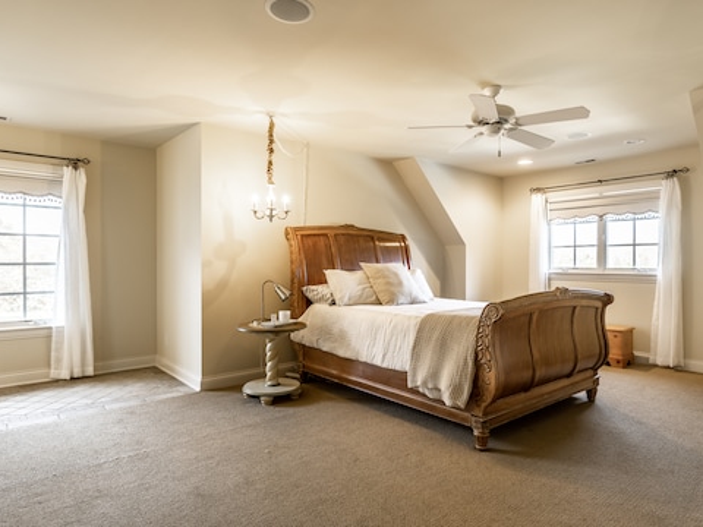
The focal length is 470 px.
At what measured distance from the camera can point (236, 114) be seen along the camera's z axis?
417 centimetres

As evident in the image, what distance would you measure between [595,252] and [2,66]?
6352 millimetres

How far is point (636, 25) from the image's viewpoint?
8.14 feet

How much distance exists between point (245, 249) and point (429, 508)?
3154 millimetres

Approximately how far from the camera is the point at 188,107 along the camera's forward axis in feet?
13.1

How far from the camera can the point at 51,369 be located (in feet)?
15.7

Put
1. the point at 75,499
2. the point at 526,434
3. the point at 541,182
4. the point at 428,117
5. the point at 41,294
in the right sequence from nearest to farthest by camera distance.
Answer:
the point at 75,499
the point at 526,434
the point at 428,117
the point at 41,294
the point at 541,182

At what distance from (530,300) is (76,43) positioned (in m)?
3.31

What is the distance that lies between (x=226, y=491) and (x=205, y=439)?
0.78 m

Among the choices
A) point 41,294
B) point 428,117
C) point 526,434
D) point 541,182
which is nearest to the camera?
point 526,434

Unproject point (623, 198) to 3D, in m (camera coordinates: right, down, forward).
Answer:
(3.42, -0.82, 5.73)

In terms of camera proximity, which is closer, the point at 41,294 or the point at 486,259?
the point at 41,294

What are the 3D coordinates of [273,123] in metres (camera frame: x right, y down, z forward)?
(-0.72, -1.30, 4.36)

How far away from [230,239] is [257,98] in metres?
1.46

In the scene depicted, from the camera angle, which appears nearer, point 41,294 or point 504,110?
point 504,110

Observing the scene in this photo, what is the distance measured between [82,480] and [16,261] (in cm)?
308

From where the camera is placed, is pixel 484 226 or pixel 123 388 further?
pixel 484 226

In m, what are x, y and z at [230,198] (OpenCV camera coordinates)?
(-1.18, -0.64, 4.63)

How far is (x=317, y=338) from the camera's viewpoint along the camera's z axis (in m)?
4.43

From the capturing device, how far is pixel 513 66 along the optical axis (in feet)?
9.98

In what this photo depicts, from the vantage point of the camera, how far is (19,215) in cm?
479

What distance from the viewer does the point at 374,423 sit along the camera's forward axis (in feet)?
11.4

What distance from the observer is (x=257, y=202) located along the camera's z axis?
15.5 feet
